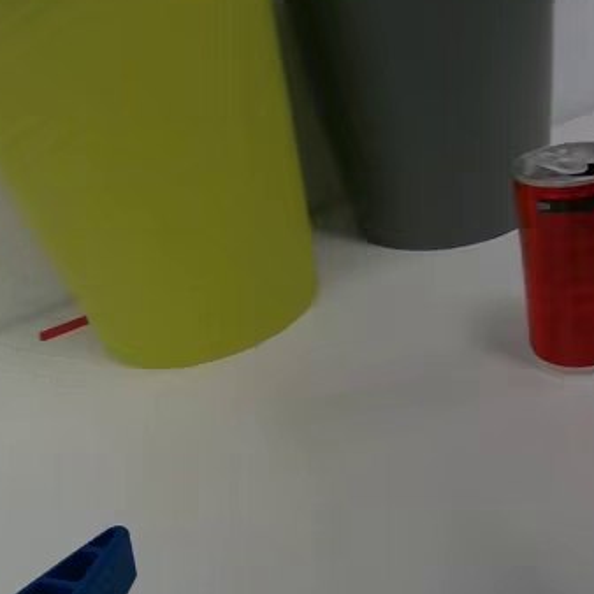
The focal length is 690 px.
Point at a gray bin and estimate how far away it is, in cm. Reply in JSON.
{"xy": [426, 46], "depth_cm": 42.2}
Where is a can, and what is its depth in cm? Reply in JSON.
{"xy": [572, 213], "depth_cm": 30.5}
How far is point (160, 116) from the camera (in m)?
0.35
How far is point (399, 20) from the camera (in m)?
0.41
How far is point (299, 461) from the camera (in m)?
0.33
